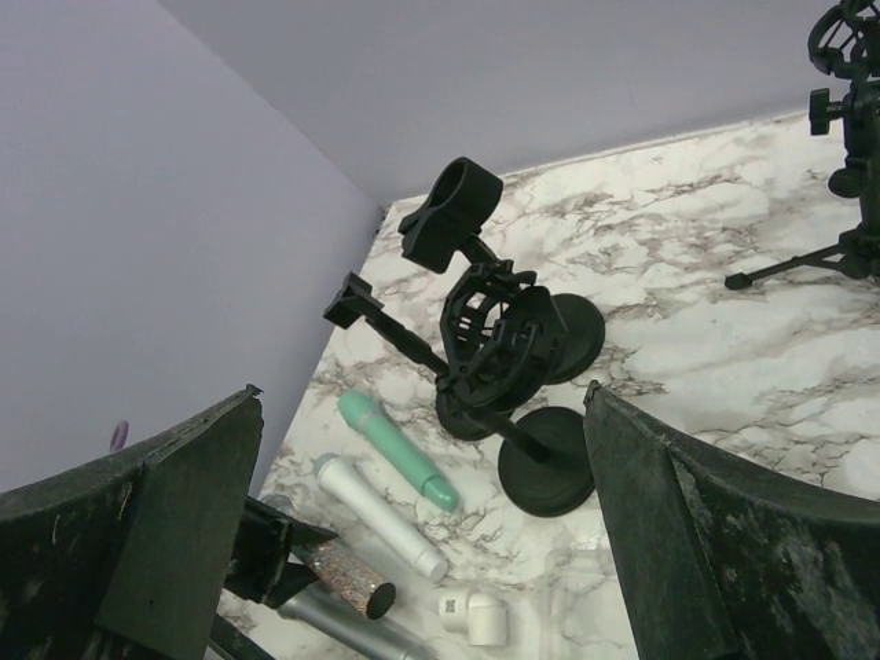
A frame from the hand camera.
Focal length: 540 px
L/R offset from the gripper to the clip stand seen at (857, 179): 11 inches to the right
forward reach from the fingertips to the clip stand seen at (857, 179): 8 inches
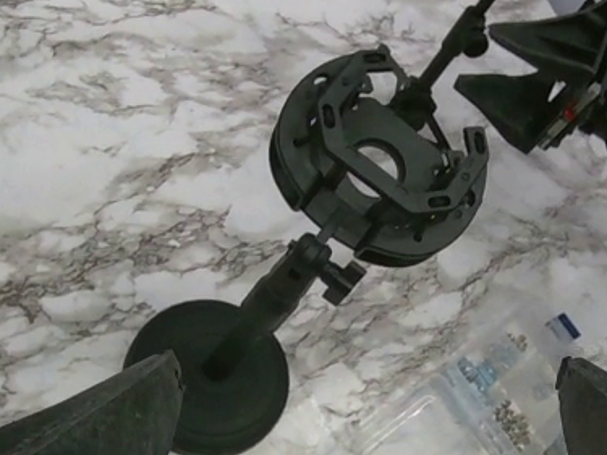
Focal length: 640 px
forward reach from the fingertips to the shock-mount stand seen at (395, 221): 5 inches
